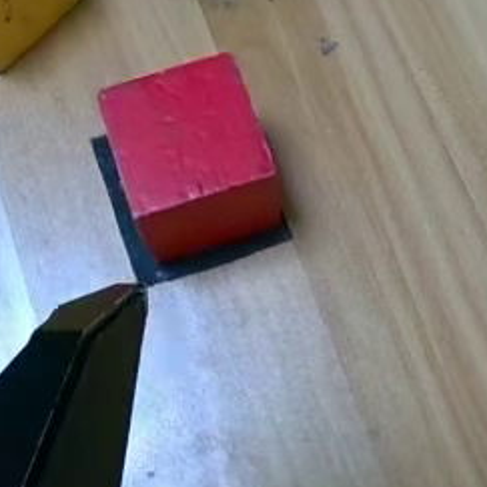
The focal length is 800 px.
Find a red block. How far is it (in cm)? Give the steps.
Location: (187, 141)
Edges: (164, 71), (221, 242)
Apparent span = sqrt((221 - 164)**2 + (242 - 71)**2) = 180 px
Actual span ~ 5.2 cm
Distance from the camera = focal length * actual span / apparent span = 800 * 5.2 / 180 = 23.1 cm
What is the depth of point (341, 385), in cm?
23.3
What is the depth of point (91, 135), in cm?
25.6
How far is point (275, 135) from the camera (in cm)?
25.8
